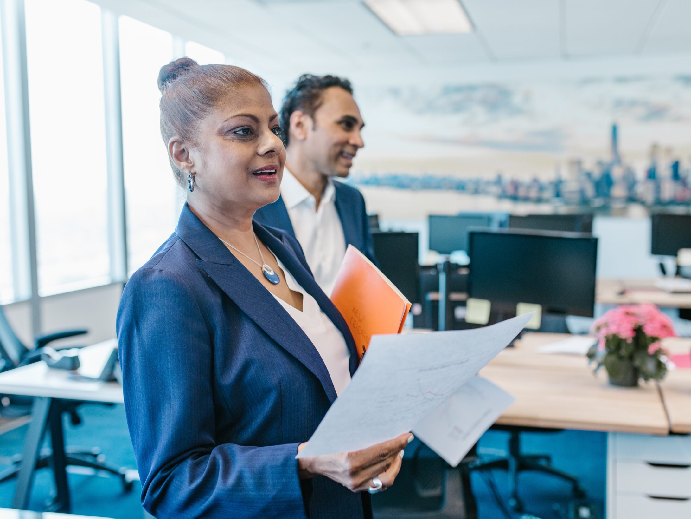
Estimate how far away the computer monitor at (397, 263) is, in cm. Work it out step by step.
Edge pixels: (410, 232), (411, 302)
True size ≈ 37.0 cm
Size in the image = √((411 - 410)² + (302 - 232)²) = 70 px
Focal length ≈ 620 px
Distance from the camera = focal length × true size / size in the image = 620 × 37.0 / 70 = 327.7 cm
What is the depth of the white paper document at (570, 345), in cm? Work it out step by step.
Edge pixels: (537, 347), (589, 348)
True size ≈ 22.4 cm
Size in the image = √((589 - 537)² + (348 - 347)²) = 52 px
Distance from the camera = focal length × true size / size in the image = 620 × 22.4 / 52 = 267.1 cm
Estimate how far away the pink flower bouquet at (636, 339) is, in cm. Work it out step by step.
Edge pixels: (592, 333), (675, 333)
True size ≈ 27.4 cm
Size in the image = 675 - 592 = 83 px
Distance from the camera = focal length × true size / size in the image = 620 × 27.4 / 83 = 204.7 cm
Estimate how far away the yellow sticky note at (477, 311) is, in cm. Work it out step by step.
Edge pixels: (477, 298), (477, 324)
True size ≈ 11.2 cm
Size in the image = 324 - 298 = 26 px
Distance from the camera = focal length × true size / size in the image = 620 × 11.2 / 26 = 267.1 cm
